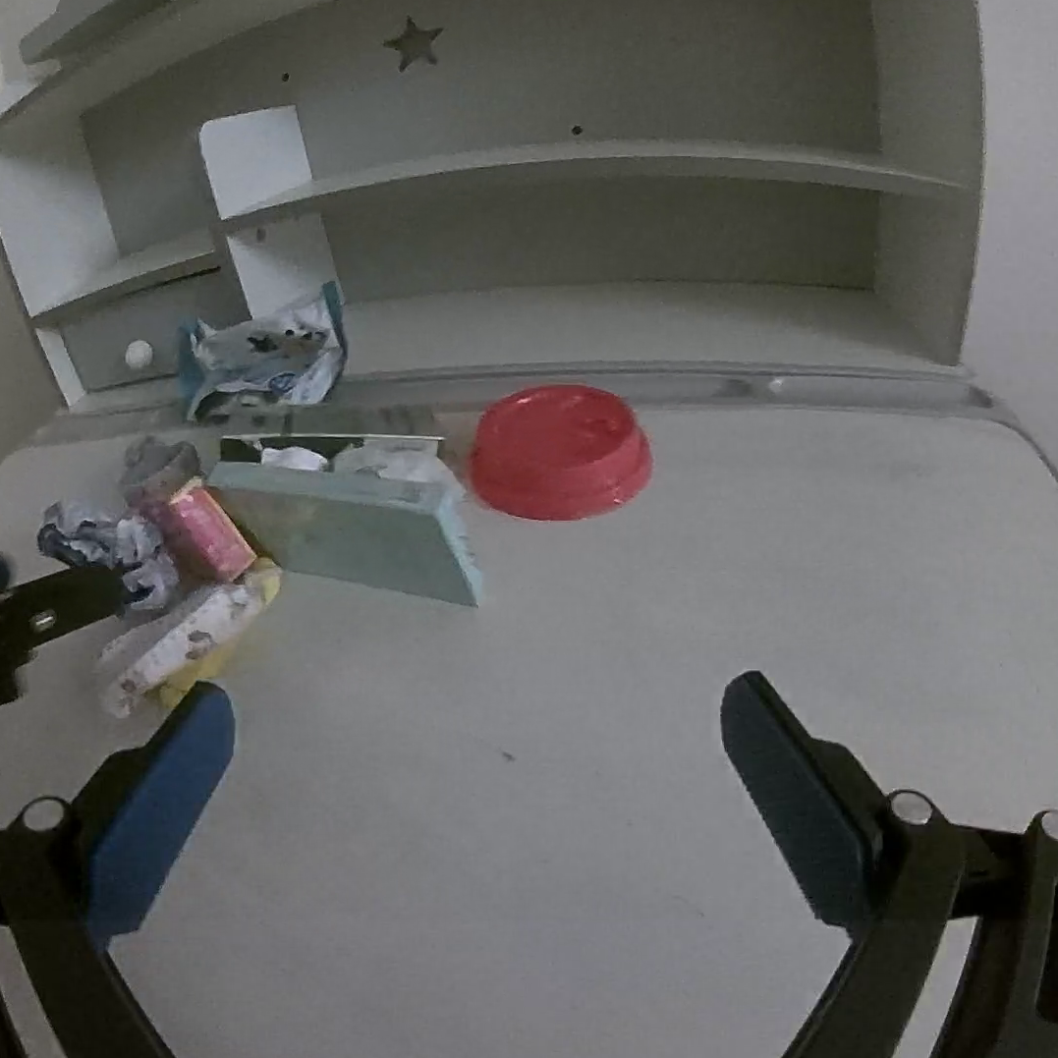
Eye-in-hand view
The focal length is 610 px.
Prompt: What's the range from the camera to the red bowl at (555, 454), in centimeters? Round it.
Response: 26

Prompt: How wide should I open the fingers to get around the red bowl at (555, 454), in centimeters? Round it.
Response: 8

